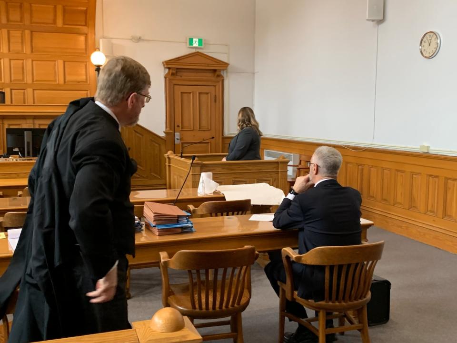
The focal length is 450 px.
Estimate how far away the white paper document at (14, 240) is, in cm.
257.8
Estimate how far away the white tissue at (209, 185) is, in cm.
427.3
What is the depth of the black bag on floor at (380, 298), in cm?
318.6
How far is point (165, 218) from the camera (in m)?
2.777
